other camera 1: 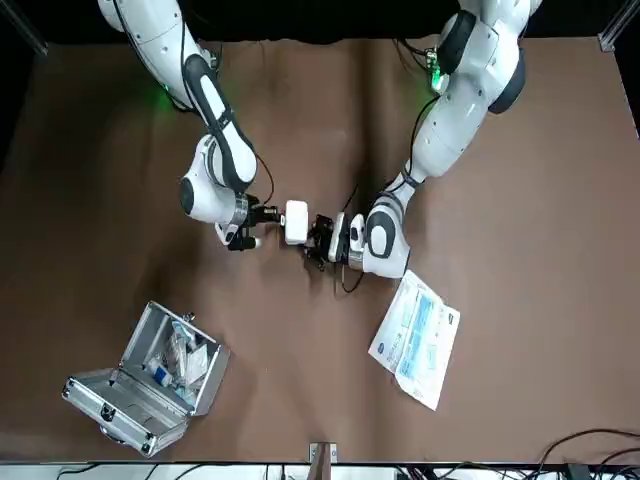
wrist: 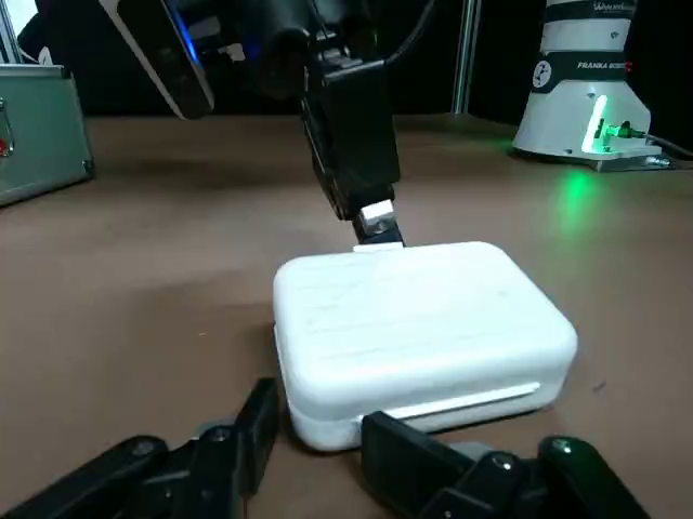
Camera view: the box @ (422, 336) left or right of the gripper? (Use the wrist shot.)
right
